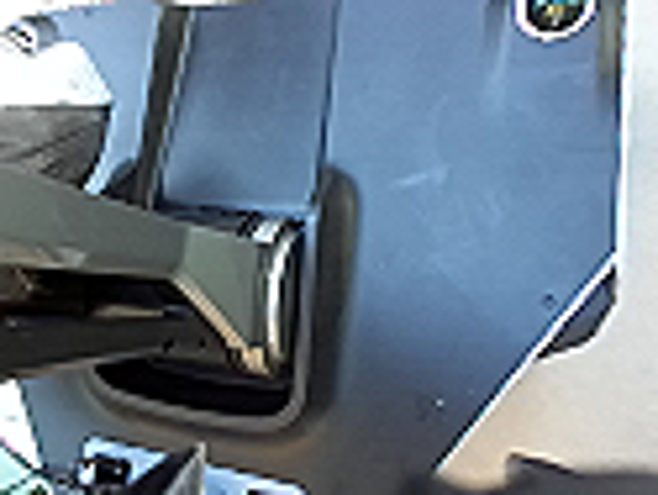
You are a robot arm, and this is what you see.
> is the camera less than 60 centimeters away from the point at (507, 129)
yes
